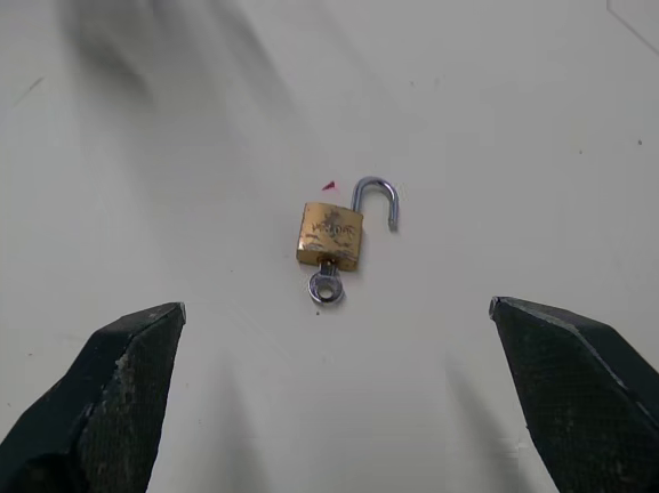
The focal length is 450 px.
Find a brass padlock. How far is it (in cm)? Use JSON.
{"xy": [330, 233], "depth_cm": 17.3}
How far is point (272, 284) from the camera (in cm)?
17.0
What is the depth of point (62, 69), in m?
0.224
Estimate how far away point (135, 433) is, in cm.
7.3
